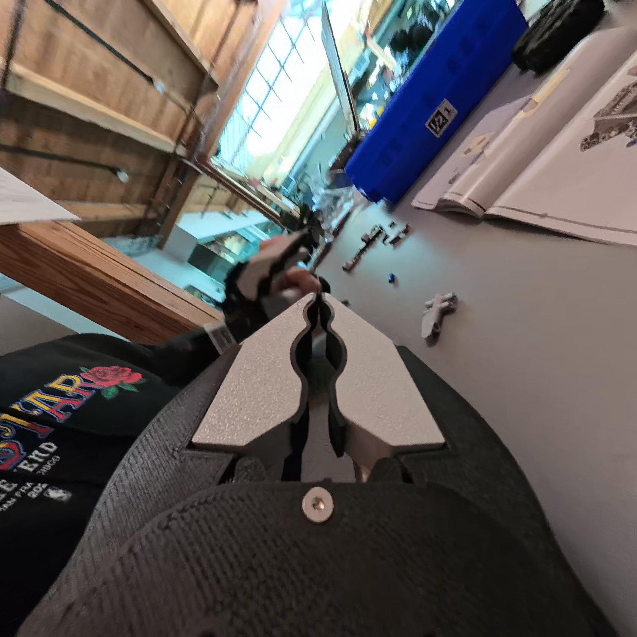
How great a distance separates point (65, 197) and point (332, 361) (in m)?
4.80

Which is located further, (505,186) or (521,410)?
(505,186)

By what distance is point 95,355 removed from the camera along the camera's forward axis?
344 mm

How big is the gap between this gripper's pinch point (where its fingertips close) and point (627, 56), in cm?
24.3

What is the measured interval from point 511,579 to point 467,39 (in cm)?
54.6

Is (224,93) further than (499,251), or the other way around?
(224,93)

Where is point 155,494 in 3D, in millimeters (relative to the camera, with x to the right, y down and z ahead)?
(-33, 36, 54)

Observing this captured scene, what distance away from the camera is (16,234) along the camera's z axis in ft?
2.36

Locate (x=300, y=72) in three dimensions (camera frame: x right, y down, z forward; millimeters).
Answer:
(-335, -4555, 4948)

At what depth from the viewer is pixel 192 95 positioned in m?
4.30

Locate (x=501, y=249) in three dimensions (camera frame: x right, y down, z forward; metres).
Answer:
(0.119, -0.044, 0.173)

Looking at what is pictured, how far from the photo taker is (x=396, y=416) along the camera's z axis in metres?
0.07

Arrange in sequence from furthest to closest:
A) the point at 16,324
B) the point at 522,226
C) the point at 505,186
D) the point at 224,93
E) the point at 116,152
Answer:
the point at 224,93
the point at 116,152
the point at 16,324
the point at 505,186
the point at 522,226

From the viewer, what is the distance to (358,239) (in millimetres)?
565

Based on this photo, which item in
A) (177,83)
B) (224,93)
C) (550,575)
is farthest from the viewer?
(224,93)

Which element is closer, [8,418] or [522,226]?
[522,226]

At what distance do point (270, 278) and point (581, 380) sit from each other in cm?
19.8

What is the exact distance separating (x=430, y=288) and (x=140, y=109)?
5.02m

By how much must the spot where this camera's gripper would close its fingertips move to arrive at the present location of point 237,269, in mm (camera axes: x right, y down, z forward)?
(-75, -31, 95)

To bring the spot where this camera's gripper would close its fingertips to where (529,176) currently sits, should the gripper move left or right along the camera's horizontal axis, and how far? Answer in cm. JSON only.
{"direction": "right", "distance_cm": 13.7}

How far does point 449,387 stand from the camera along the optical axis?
0.259ft

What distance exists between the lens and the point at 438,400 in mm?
75

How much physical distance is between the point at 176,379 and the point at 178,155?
557.5 cm

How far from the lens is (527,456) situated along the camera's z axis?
0.10 m

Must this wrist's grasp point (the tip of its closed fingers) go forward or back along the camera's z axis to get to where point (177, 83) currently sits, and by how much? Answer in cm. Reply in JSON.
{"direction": "forward", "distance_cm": 374.3}

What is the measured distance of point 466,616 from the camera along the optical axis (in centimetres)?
3.8

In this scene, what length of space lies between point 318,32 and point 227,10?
160.6 centimetres
